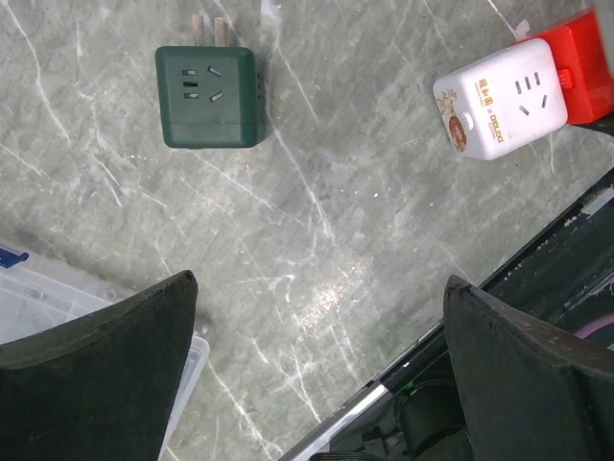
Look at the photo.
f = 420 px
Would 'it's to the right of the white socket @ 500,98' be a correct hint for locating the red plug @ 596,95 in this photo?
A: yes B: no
A
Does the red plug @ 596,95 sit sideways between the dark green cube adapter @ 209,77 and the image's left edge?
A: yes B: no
B
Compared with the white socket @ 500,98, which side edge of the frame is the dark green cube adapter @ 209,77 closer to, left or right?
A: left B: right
A
